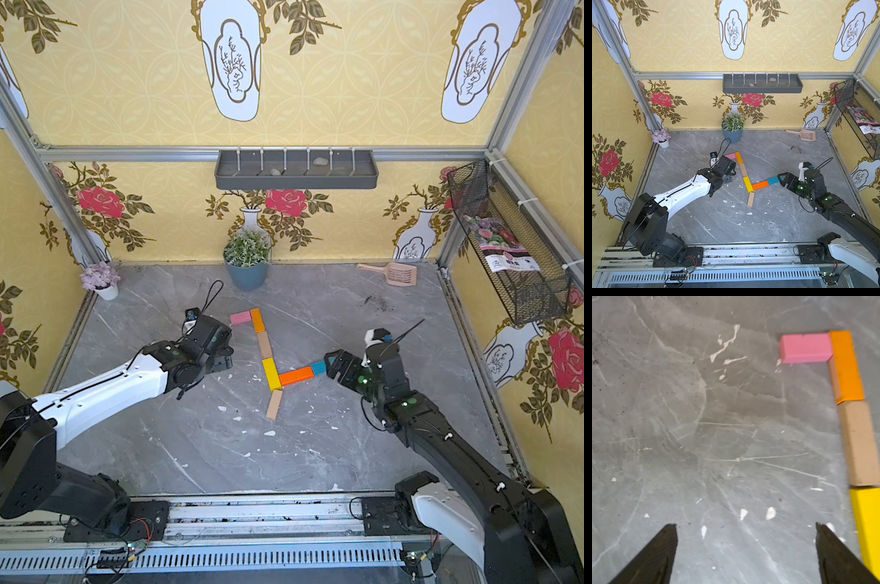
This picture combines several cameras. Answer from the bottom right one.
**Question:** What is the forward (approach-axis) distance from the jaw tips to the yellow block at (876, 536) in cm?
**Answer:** About 5.8 cm

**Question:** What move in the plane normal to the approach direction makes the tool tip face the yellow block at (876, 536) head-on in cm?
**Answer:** Right: 13.5 cm; down: 8.6 cm

